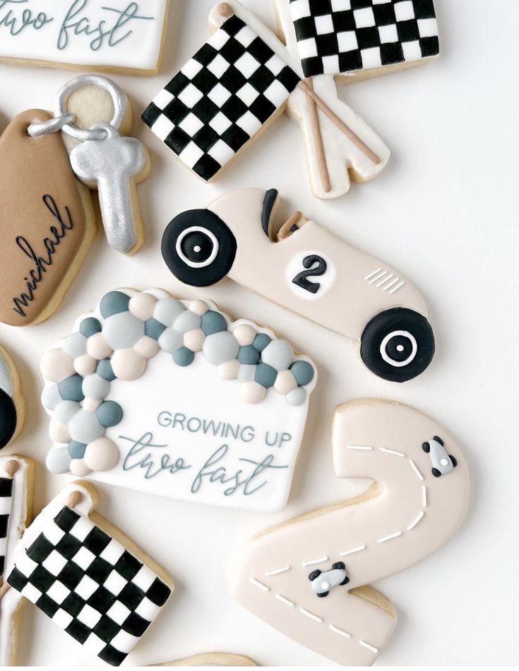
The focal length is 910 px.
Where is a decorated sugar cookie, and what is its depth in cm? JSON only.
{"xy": [177, 401], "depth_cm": 31.7}
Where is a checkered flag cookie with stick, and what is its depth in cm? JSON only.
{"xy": [89, 583], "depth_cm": 31.9}
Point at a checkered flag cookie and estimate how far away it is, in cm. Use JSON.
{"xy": [221, 97], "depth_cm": 31.4}
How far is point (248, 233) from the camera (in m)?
0.313
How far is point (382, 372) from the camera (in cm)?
31.2
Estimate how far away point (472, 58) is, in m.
0.322
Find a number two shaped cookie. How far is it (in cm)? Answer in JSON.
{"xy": [357, 536], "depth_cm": 31.7}
